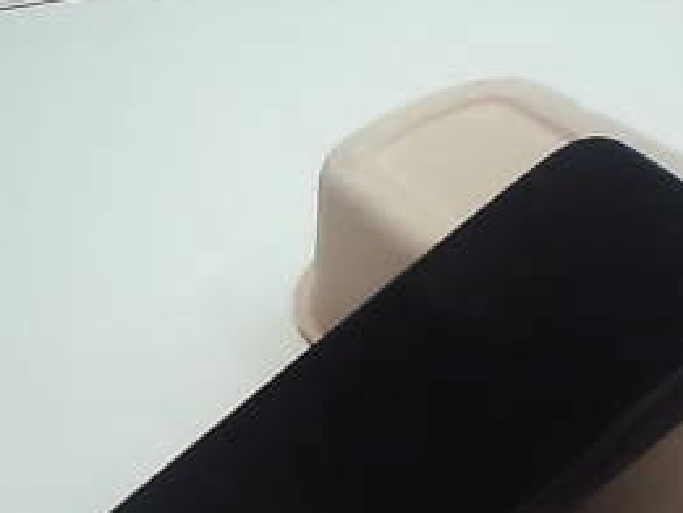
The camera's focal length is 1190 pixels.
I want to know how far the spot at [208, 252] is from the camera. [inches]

16.5

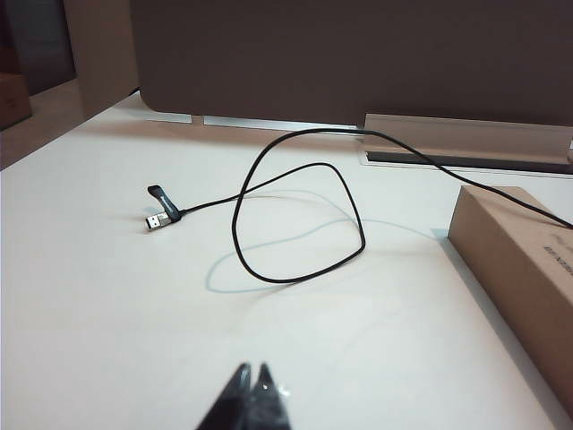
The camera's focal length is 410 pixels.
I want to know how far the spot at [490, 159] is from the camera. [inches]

28.0

